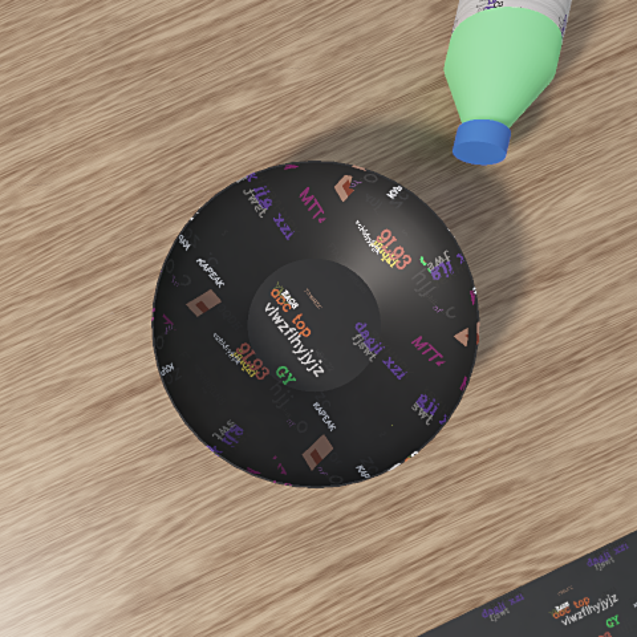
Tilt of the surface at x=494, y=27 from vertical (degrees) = 62
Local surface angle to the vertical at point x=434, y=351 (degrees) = 47
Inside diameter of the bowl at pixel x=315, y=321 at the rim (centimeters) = 17
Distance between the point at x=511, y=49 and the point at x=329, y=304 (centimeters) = 17
